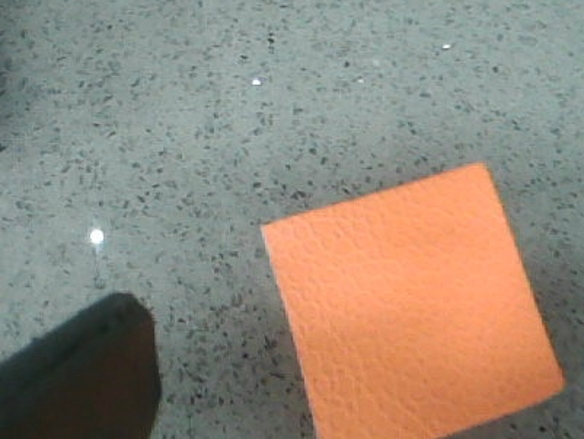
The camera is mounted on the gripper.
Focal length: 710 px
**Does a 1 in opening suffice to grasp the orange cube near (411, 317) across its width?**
No.

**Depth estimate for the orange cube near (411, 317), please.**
Roughly 0.169 m.

